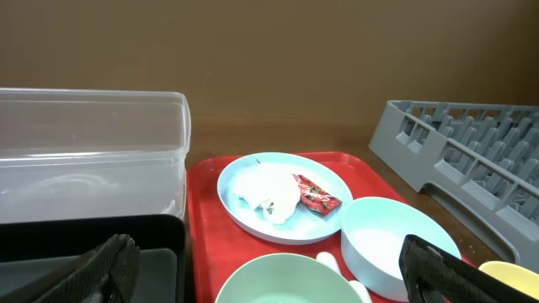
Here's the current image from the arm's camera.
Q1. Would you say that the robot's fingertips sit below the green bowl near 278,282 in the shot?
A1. no

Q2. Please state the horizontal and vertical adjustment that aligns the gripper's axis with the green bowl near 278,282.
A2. right: 0.3 in, down: 5.8 in

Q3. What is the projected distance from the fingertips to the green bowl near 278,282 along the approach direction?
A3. approximately 4.1 in

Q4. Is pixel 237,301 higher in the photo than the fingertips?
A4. no

